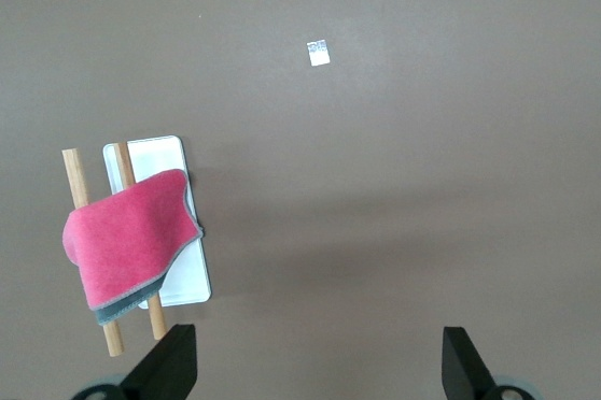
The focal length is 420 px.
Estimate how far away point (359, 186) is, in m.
0.573
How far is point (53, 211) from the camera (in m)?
0.580
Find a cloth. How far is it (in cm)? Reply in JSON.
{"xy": [123, 241], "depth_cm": 46.4}
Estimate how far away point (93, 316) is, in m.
0.604
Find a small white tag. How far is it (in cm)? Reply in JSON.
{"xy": [319, 56], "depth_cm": 54.7}
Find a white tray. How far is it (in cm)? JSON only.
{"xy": [154, 155], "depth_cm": 56.7}
